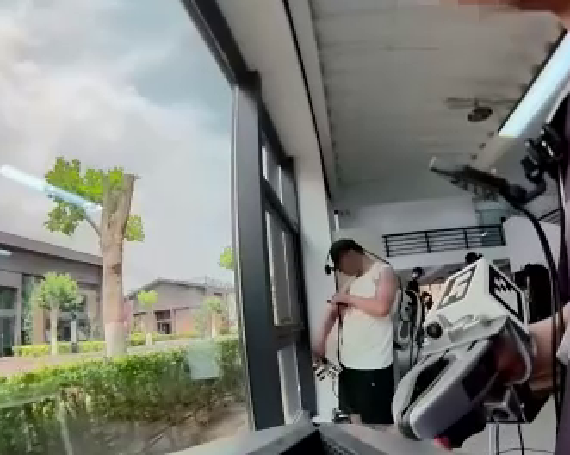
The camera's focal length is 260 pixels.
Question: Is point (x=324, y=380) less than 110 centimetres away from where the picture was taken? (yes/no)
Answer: No

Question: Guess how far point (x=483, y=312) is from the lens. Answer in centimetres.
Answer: 18.5 centimetres, roughly.

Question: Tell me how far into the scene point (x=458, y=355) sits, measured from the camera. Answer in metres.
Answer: 0.170 metres.

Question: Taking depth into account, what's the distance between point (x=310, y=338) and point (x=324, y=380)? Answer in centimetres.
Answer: Straight line: 30.7 centimetres.

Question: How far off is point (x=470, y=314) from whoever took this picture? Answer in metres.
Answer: About 0.197 metres from the camera.

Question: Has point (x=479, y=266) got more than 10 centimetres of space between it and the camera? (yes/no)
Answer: Yes

